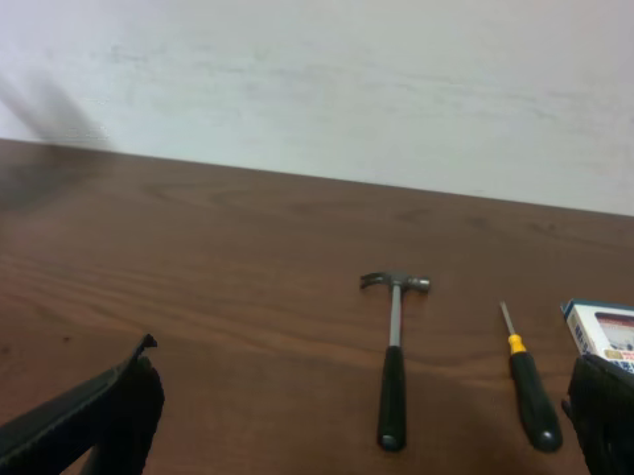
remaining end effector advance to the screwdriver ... 13.5 cm.
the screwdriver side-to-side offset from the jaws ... Right by 11.7 cm.
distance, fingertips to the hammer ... 31.7 cm.
